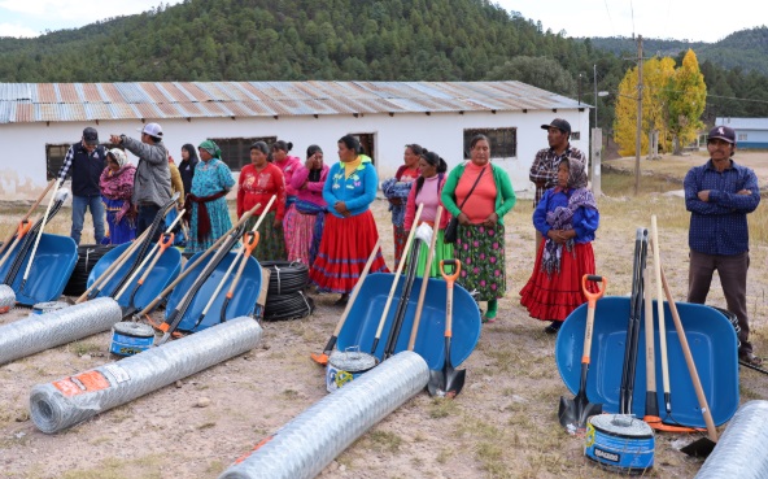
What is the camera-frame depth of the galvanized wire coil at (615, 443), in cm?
341.6
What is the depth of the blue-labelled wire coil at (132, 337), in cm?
496.1
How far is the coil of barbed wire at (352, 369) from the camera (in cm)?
432.8
